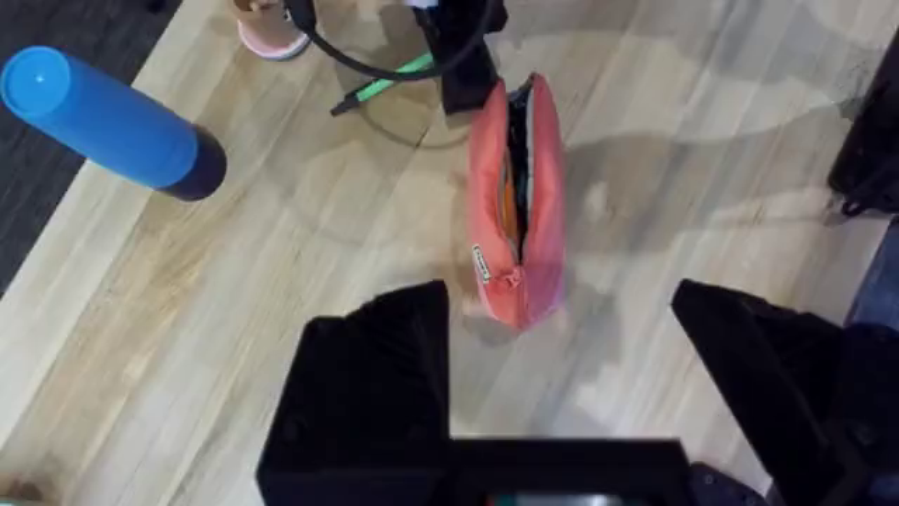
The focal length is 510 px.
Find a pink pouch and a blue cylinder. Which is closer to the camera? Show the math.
Pink pouch: pixel (517, 197), depth: about 46.5 cm
Blue cylinder: pixel (106, 120), depth: about 38.9 cm
Compare the depths: 38.9 < 46.5
Closer: blue cylinder
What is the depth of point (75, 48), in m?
1.488
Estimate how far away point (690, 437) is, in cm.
48.5
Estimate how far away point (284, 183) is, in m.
0.539
